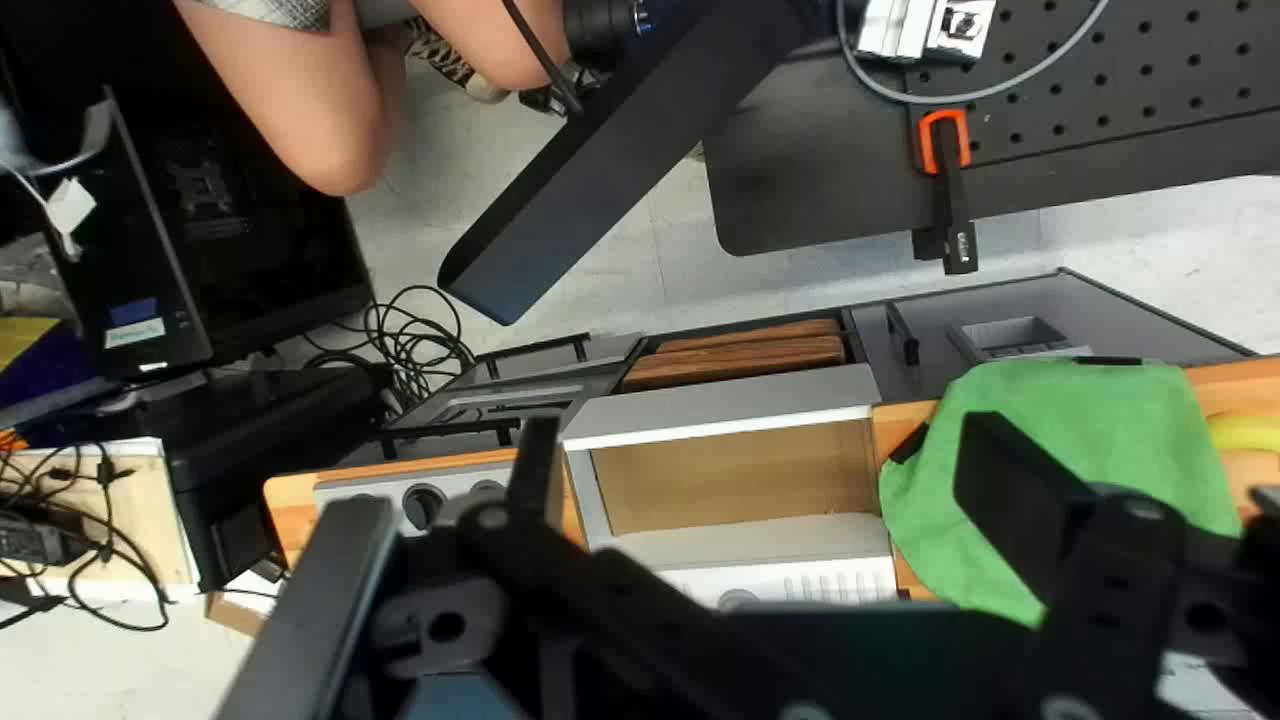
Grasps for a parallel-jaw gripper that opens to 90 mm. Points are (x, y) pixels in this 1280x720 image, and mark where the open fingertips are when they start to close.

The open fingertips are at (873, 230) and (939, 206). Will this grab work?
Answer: No

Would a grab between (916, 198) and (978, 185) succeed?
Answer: Yes

